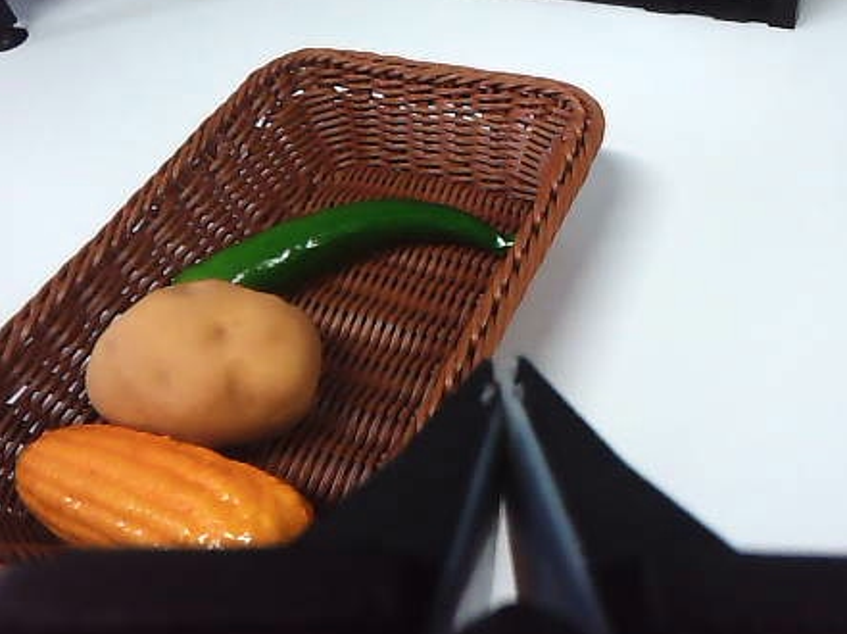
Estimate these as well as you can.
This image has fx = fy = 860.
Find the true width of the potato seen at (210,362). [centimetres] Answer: about 8.5 centimetres
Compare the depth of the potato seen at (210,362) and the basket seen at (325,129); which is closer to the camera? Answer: the potato
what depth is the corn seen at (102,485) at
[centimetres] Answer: about 30.2 centimetres
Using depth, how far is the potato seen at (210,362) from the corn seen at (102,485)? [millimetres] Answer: about 53 millimetres
